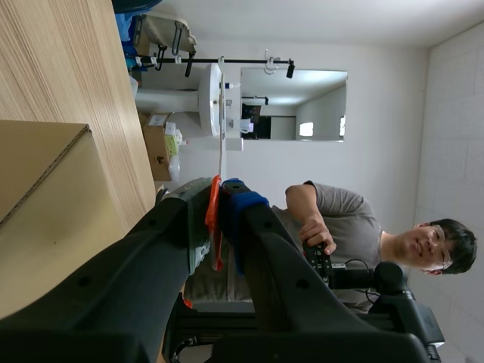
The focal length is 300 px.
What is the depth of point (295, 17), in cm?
186.7
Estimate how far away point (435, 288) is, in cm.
218.3
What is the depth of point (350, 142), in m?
2.42
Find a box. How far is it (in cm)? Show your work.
Pixel: (153, 124)
Endpoints: (154, 114), (155, 180)
Span in the image = sqrt((155 - 154)**2 + (180 - 114)**2) = 66 px
True span ~ 47.5 cm
Distance from the camera = focal length * true span / span in the image = 300 * 47.5 / 66 = 215.9 cm
